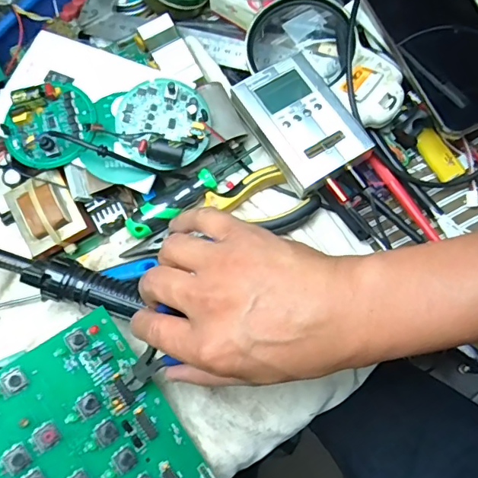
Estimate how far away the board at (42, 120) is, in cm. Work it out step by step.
Opposite edges: (1, 124), (94, 123)
True size ≈ 7.0 cm
Size in the image = sqrt((94 - 1)^2 + (124 - 123)^2) = 93 px
Focal length ≈ 470 px
Distance from the camera = focal length * true size / size in the image = 470 * 7.0 / 93 = 35.4 cm
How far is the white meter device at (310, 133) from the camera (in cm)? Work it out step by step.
Opposite edges: (264, 69), (338, 170)
True size ≈ 9.8 cm
Size in the image = sqrt((338 - 264)^2 + (170 - 69)^2) = 125 px
Distance from the camera = focal length * true size / size in the image = 470 * 9.8 / 125 = 36.8 cm
